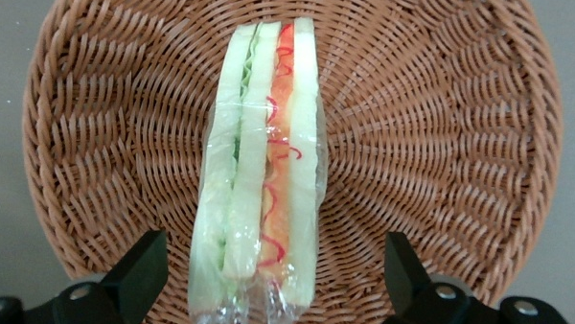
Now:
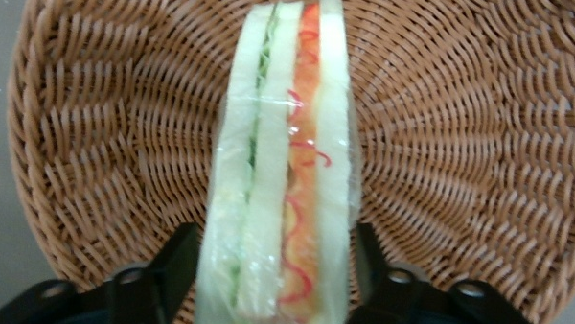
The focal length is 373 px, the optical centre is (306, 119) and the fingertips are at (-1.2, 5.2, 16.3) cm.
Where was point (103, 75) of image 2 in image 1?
[105, 87]
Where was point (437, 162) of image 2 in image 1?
[401, 160]
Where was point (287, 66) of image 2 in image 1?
[266, 77]
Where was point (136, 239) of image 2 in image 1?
[133, 234]
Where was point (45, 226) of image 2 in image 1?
[54, 221]
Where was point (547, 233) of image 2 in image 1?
[495, 219]
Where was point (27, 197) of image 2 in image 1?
[38, 195]
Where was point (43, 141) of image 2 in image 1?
[53, 145]
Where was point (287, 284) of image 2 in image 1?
[264, 252]
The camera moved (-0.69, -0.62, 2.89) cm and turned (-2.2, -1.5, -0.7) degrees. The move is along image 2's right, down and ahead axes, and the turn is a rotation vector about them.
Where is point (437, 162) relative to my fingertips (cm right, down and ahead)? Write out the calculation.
Match in image 1: (401, 160)
Lens distortion: small
With the camera's turn undone = (401, 160) rotated by (2.2, 1.5, 0.7) degrees = (411, 147)
Disparity in x = 411 - 437 = -26 px
Pixels from centre = 411 - 306 = 105 px
Depth = (focal length * move right - pixels from centre * move ahead) / disparity = (373 * (-0.69) - 105 * 2.89) / (-26) = (-257.37 - 303.45) / (-26) = -560.82 / (-26) = 21.6 cm
Right of the camera = (x - centre x) * depth / focal length = (437 - 306) * 21.6 / 373 = 7.6 cm
Down from the camera = (y - centre y) * depth / focal length = (162 - 119) * 21.6 / 373 = 2.5 cm
Offset = (right, down, depth) - fingertips = (7.6, 2.5, 21.6) - (-1.2, 5.2, 16.3) = (8.8, -2.7, 5.3) cm
Would the fingertips close on that exact spot? no
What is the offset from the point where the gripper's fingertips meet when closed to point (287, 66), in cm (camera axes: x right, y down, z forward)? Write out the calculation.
Match in image 1: (266, 77)
Lens distortion: small
With the camera's turn undone = (266, 77) rotated by (2.2, 1.5, 0.7) degrees = (276, 62)
Disparity in x = 276 - 287 = -11 px
Pixels from centre = 276 - 306 = -30 px
Depth = (focal length * move right - pixels from centre * move ahead) / disparity = (373 * (-0.69) - (-30) * 2.89) / (-11) = (-257.37 - (-86.7)) / (-11) = -170.67 / (-11) = 15.5 cm
Right of the camera = (x - centre x) * depth / focal length = (287 - 306) * 15.5 / 373 = -0.8 cm
Down from the camera = (y - centre y) * depth / focal length = (66 - 119) * 15.5 / 373 = -2.2 cm
Offset = (right, down, depth) - fingertips = (-0.8, -2.2, 15.5) - (-1.2, 5.2, 16.3) = (0.4, -7.4, -0.8) cm
Would the fingertips close on that exact spot? no
